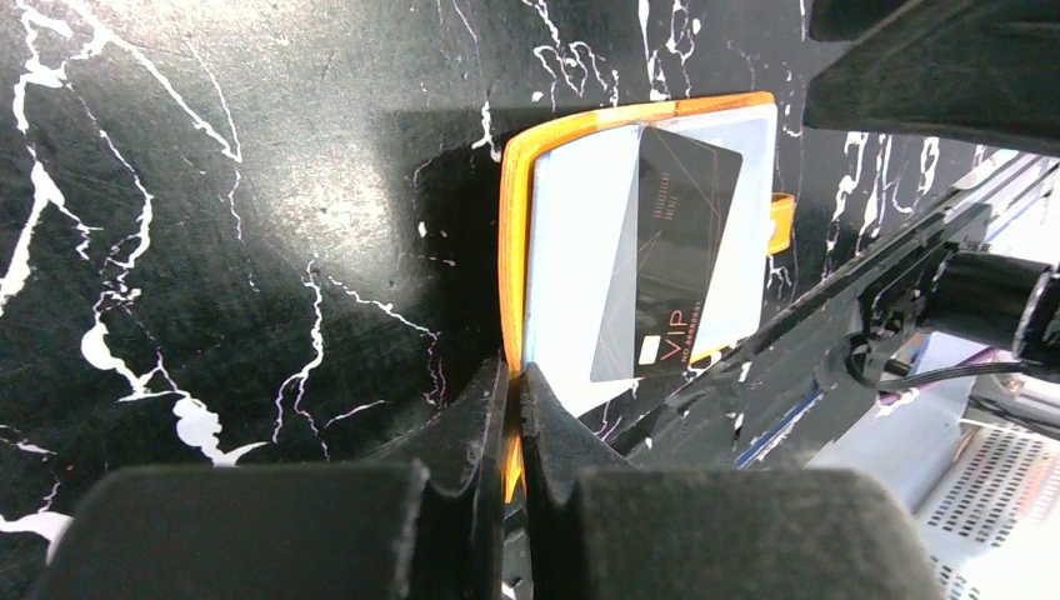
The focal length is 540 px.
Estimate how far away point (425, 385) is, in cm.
15.9
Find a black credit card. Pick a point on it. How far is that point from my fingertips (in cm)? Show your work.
Where the fingertips would meet: at (511, 369), depth ≈ 14.9 cm
Black credit card: at (686, 169), depth ≈ 18.1 cm
Forward = object depth − fingertip depth = 18.1 − 14.9 = 3.2 cm
Right of the fingertips ≈ 5.8 cm
Down from the fingertips ≈ -6.3 cm
Straight-line distance = √(forward² + right² + down²) = √(3.2² + 5.8² + (-6.3)²) = 9.1 cm
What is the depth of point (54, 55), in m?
0.092
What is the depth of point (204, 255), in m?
0.114
